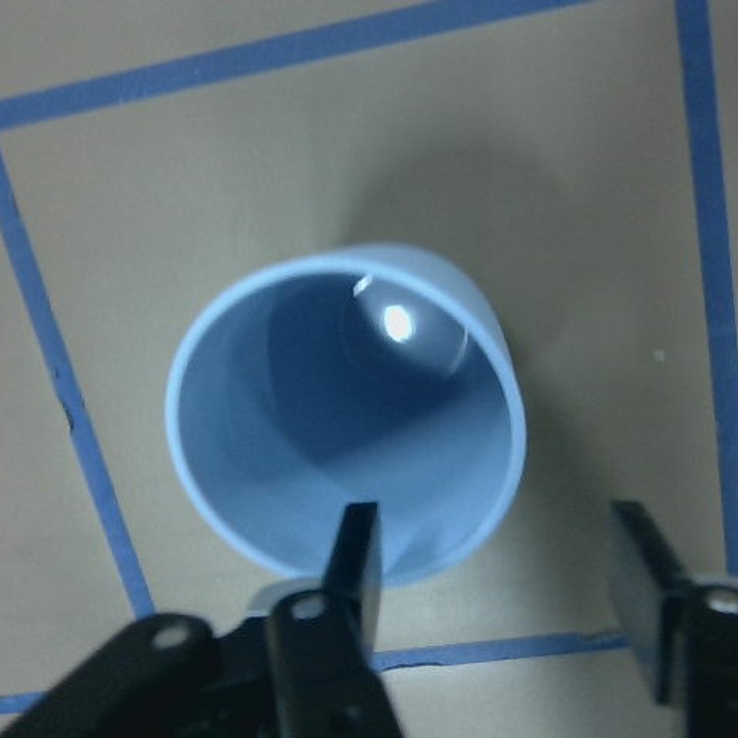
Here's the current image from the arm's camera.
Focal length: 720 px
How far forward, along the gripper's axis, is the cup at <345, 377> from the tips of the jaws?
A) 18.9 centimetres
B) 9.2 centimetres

B

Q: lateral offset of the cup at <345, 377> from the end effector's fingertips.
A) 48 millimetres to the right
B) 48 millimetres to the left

B

